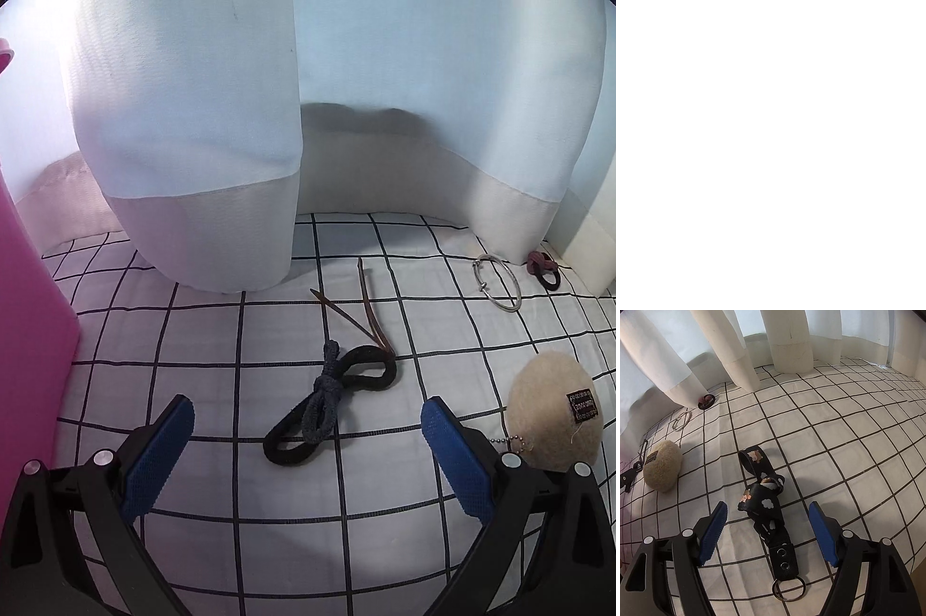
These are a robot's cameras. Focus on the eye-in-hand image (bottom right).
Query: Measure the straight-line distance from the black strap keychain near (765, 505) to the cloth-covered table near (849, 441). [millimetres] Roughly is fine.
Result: 119 millimetres
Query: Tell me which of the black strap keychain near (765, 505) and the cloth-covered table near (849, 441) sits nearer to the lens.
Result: the black strap keychain
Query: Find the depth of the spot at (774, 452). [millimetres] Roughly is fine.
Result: 160 millimetres
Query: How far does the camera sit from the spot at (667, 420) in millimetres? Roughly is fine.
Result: 255 millimetres
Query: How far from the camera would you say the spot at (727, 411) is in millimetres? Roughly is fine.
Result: 212 millimetres
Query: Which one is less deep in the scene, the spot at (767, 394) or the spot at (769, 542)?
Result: the spot at (769, 542)
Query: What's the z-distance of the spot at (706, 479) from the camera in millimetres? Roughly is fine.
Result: 156 millimetres
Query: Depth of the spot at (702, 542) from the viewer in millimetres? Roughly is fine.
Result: 65 millimetres
